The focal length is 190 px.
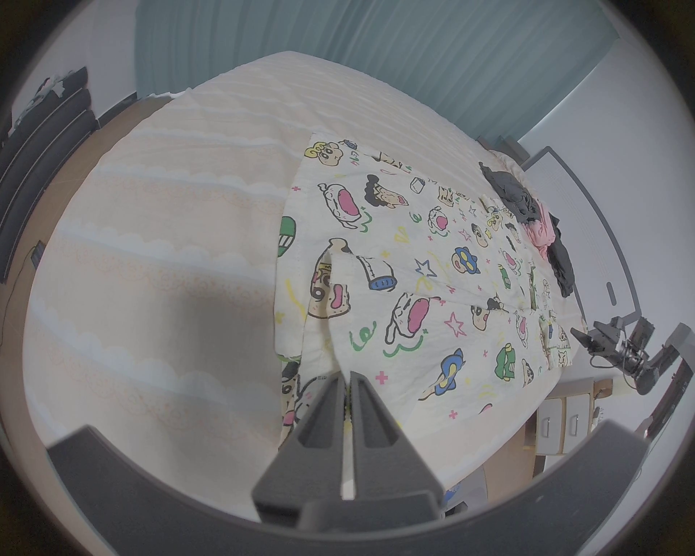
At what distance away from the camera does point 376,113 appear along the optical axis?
0.355 m

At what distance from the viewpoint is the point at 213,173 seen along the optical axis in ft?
0.448

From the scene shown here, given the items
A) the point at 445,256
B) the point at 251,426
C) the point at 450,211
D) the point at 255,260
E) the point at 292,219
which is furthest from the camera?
the point at 450,211

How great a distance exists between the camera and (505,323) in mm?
183

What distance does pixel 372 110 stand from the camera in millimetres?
357

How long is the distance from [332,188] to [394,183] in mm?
96

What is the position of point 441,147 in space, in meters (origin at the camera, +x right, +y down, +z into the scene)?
(0.269, -0.368, 0.429)

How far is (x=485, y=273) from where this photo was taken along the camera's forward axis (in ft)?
0.739

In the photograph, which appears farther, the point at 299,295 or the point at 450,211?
the point at 450,211

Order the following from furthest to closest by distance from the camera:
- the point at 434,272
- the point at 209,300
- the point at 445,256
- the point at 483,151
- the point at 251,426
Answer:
the point at 483,151 → the point at 445,256 → the point at 434,272 → the point at 209,300 → the point at 251,426

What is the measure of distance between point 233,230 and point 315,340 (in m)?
0.099

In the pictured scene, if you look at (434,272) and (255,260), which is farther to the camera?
(434,272)

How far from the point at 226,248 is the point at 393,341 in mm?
127

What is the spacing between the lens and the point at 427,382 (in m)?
0.110

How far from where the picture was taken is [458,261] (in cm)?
21.1

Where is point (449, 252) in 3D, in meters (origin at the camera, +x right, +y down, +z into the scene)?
(0.126, -0.032, 0.212)

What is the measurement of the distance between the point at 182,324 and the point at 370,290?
4.62 inches

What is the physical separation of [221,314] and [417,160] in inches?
14.96

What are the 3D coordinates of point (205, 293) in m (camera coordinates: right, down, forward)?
(-0.087, 0.010, 0.100)

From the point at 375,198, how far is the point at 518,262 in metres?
0.340

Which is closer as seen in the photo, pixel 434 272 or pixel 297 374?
pixel 297 374

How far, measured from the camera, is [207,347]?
0.089 metres

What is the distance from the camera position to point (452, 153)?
0.455m
